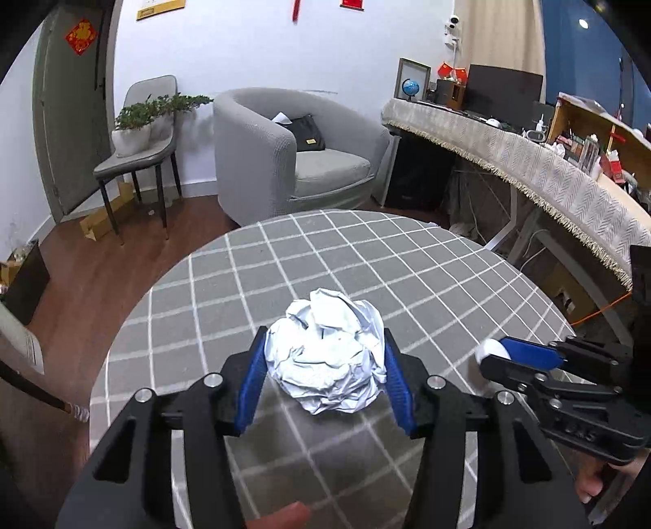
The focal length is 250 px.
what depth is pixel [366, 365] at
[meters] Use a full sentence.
The camera sees pixel [366, 365] at a depth of 0.095 meters.
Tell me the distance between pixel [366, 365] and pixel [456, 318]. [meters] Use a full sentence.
The actual distance between pixel [366, 365] and pixel [456, 318] is close to 0.146 meters.
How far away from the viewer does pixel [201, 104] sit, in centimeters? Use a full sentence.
Relative to the camera, pixel [201, 104] sits at a depth of 105.3 centimeters.
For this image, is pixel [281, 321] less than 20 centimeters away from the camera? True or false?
True
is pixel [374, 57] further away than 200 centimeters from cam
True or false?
False
